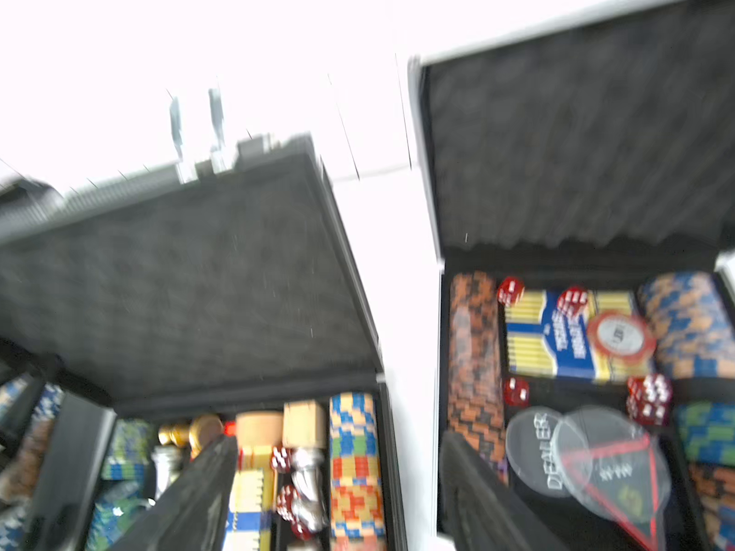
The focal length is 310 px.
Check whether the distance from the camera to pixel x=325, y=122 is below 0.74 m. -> yes
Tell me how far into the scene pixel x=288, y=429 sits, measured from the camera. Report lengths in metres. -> around 0.252 m
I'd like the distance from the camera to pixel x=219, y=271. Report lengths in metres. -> around 0.193 m
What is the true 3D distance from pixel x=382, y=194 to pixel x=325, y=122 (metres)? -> around 0.121 m
